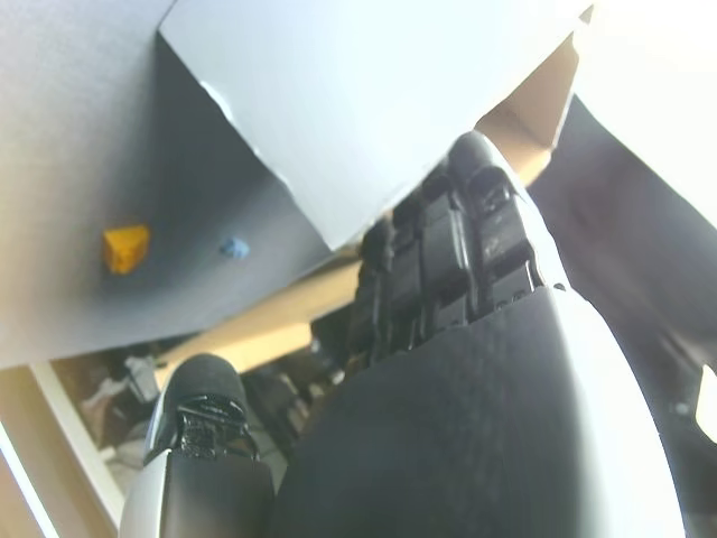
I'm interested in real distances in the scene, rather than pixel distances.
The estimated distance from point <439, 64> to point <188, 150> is 8.6 in.
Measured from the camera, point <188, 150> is 11.1 in away.
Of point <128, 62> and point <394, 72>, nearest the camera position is point <394, 72>.
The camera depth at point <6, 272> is 10.2 in.
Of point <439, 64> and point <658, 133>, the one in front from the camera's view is point <439, 64>.
